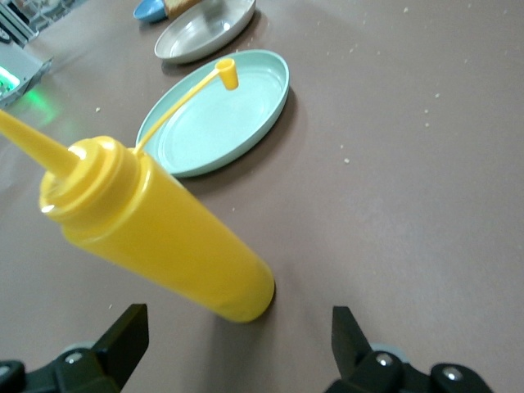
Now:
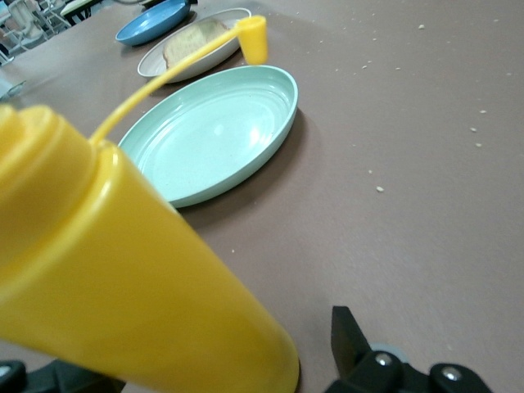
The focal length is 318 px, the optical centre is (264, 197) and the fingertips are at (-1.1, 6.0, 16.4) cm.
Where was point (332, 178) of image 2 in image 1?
[312, 151]
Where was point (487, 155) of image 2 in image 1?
[432, 133]
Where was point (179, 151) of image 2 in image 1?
[192, 129]
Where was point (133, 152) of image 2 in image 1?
[155, 129]
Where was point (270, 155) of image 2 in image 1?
[265, 132]
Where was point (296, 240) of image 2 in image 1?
[281, 201]
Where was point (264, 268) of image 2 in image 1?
[255, 222]
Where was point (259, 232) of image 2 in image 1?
[254, 195]
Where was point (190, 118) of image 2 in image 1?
[201, 99]
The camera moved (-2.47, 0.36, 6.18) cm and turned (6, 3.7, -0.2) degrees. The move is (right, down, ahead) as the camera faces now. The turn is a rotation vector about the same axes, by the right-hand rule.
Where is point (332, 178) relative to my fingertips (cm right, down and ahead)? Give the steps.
In image 1: (312, 151)
Lens distortion: small
Corrected for the turn = (312, 151) rotated by (-6, -3.7, 0.2) degrees = (291, 185)
Parallax in x = 291 − 332 = -41 px
Pixels from centre = 291 − 264 = 27 px
Depth = (focal length × move right − pixels from centre × move ahead) ÷ parallax = (318 × (-2.47) − 27 × 6.18) ÷ (-41) = (-785.46 − 166.86) ÷ (-41) = -952.32 ÷ (-41) = 23.2 cm
Right of the camera = (x − centre x) × depth ÷ focal length = (332 − 264) × 23.2 ÷ 318 = 5.0 cm
Down from the camera = (y − centre y) × depth ÷ focal length = (178 − 197) × 23.2 ÷ 318 = -1.4 cm
From the fingertips = (right, down, depth) − fingertips = (5.0, -1.4, 23.2) − (-1.1, 6.0, 16.4) = (6.1, -7.4, 6.8) cm
Is that point where the fingertips would close? no
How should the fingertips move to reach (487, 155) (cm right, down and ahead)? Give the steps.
In image 1: (432, 133)
Lens distortion: small
Corrected for the turn = (432, 133) rotated by (-6, -3.7, 0.2) degrees = (404, 169)
Parallax in x = 404 − 487 = -83 px
Pixels from centre = 404 − 264 = 140 px
Depth = (focal length × move right − pixels from centre × move ahead) ÷ parallax = (318 × (-2.47) − 140 × 6.18) ÷ (-83) = (-785.46 − 865.2) ÷ (-83) = -1650.66 ÷ (-83) = 19.9 cm
Right of the camera ≈ 14.2 cm
Down from the camera ≈ -2.7 cm
From the fingertips = (right, down, depth) − fingertips = (14.2, -2.7, 19.9) − (-1.1, 6.0, 16.4) = (15.3, -8.7, 3.5) cm
Is that point where the fingertips would close? no
